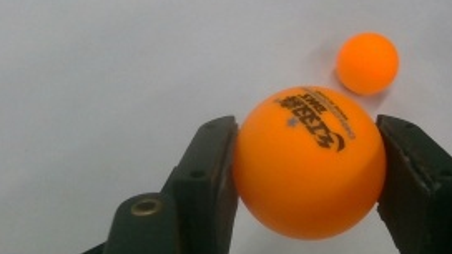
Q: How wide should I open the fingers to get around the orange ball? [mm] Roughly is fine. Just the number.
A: 33
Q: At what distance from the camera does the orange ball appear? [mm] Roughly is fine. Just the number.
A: 68
